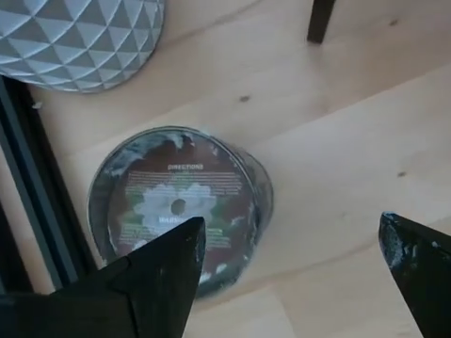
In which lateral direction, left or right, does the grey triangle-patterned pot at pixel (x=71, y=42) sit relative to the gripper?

Should be left.

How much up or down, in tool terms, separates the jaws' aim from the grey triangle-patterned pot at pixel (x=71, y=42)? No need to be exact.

You need 7 centimeters up.

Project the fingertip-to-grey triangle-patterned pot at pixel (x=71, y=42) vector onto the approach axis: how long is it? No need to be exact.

Roughly 7 centimeters ahead of the tips.

